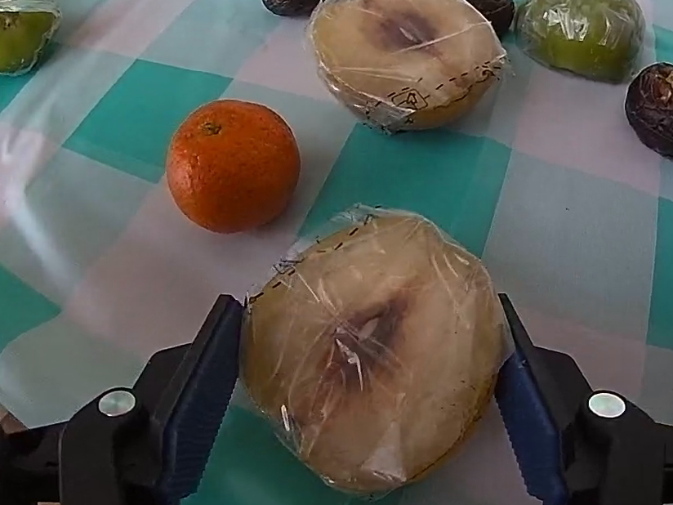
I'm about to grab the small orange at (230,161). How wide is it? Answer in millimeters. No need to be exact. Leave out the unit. 40
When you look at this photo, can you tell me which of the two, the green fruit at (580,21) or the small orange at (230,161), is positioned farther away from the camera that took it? green fruit
